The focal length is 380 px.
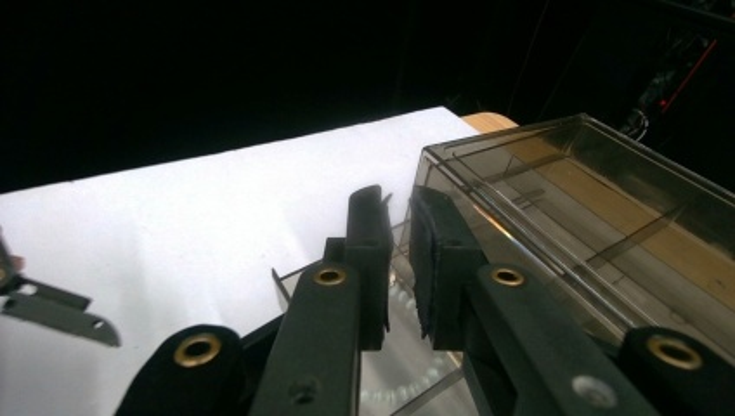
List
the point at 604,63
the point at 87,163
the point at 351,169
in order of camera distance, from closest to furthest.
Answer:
1. the point at 351,169
2. the point at 87,163
3. the point at 604,63

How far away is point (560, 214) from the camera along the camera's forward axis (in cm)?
25.3

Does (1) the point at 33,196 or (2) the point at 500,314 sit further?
(1) the point at 33,196

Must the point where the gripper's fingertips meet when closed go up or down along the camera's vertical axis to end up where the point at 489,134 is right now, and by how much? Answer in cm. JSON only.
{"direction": "up", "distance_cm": 4.7}

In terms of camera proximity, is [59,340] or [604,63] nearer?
[59,340]

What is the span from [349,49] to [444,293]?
1.12 m

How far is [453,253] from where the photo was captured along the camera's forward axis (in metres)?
0.08

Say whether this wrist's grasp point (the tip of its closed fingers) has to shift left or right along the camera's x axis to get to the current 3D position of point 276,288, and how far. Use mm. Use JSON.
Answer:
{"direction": "left", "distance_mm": 65}

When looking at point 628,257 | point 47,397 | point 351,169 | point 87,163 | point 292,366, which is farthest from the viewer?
point 87,163

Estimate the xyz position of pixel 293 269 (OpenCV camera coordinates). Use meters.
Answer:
(-0.048, 0.041, 0.247)

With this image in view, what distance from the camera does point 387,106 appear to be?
1290mm

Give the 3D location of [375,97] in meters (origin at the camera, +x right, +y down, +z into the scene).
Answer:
(0.028, -0.362, 1.243)

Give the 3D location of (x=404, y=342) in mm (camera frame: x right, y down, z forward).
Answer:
(22, 78, 217)

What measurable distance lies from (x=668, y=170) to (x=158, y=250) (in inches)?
12.17

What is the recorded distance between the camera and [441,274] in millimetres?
78

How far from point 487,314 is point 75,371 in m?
0.22

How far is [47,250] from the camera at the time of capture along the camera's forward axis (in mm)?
238

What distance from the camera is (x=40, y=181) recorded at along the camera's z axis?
0.86 meters

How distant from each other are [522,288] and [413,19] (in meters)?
1.22

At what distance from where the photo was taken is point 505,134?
20.9 cm

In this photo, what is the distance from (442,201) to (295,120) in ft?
3.59

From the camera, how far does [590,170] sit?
238mm

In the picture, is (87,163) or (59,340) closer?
(59,340)

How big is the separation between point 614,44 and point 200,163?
1238mm

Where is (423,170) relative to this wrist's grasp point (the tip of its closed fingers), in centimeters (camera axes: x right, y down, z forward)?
(1.9, -2.5, 7.5)

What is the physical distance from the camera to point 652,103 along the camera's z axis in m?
1.49

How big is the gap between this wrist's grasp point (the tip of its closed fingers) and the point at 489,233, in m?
0.07
